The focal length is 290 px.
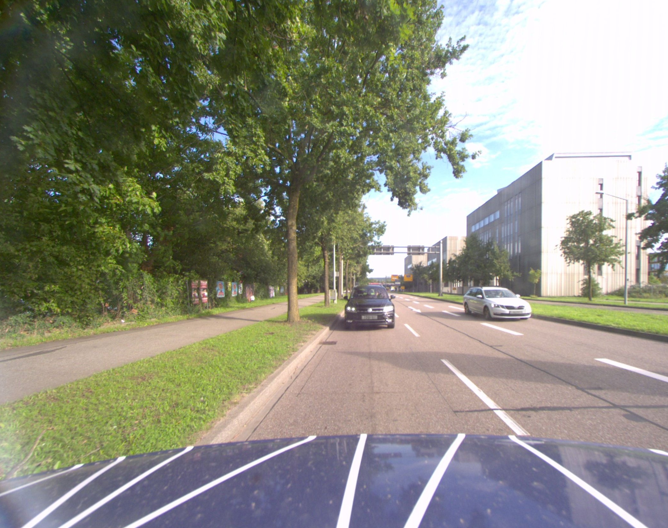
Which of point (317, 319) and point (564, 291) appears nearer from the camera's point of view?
point (317, 319)

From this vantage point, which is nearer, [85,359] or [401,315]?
[85,359]

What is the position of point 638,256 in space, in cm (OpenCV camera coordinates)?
(5238, -145, 4453)

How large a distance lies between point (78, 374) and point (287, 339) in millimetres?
4287

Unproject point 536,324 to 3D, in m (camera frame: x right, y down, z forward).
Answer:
(8.31, 2.45, 10.79)

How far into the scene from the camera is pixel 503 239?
6139 centimetres

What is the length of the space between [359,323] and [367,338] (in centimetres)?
77

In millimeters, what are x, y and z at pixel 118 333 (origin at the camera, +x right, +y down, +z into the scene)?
(-6487, 2168, 9438)

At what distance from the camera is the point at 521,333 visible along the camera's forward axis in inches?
354

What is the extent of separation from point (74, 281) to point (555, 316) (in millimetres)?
16348

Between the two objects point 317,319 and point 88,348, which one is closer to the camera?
point 88,348

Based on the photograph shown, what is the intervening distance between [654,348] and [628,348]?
0.62 m

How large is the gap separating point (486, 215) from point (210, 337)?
76.4 m

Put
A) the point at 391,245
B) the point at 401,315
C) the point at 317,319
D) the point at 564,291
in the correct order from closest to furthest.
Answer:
the point at 317,319
the point at 401,315
the point at 391,245
the point at 564,291

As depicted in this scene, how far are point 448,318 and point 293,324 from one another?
24.3 ft

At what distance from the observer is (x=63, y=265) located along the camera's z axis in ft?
28.9

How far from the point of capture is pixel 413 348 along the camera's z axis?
7.47 meters

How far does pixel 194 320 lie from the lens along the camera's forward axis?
13.1 metres

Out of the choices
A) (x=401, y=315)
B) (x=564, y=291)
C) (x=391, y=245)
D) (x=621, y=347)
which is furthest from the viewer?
(x=564, y=291)

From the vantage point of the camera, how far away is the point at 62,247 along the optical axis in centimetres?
875

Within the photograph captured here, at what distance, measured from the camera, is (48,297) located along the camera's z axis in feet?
24.2

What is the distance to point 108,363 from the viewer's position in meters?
6.28

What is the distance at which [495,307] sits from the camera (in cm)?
1192
